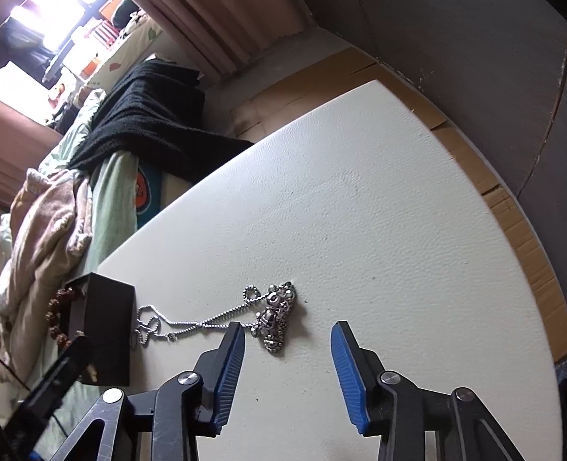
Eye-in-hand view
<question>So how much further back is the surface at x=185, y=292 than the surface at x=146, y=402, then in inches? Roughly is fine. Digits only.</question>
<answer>6</answer>
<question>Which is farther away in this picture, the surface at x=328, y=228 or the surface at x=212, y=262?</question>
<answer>surface at x=212, y=262</answer>
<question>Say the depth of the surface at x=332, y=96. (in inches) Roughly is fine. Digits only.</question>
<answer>34</answer>
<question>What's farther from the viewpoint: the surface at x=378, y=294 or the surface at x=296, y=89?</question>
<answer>surface at x=296, y=89</answer>
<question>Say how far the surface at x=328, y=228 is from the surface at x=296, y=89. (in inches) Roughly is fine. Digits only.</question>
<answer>40</answer>
